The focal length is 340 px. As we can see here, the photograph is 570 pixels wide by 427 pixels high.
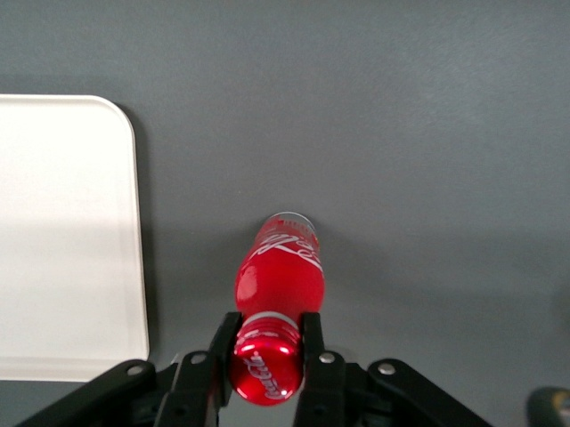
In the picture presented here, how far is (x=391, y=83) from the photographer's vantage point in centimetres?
29.0

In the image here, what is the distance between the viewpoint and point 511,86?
289 millimetres

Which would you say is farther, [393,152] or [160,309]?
[160,309]

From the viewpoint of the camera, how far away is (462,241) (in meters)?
0.31

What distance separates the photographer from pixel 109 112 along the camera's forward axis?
0.30m

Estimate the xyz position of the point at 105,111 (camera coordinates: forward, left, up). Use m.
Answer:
(0.297, 0.160, 0.090)

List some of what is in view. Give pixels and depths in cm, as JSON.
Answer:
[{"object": "bottle", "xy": [277, 280], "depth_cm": 17.3}, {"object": "tray", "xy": [67, 241], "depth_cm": 31.7}]

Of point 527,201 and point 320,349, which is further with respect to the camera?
point 527,201

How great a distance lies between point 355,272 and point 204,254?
0.14m

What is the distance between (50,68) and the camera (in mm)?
294

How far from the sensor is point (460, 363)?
1.087 ft

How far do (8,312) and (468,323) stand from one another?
44.2cm

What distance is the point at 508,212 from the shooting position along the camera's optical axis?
307 millimetres

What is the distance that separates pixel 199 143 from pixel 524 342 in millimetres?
358

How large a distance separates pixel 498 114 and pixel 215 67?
0.25 metres

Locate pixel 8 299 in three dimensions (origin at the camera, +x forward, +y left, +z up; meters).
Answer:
(0.327, 0.270, -0.082)

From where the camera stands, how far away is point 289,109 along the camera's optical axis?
0.969ft

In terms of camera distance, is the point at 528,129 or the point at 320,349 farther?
the point at 528,129
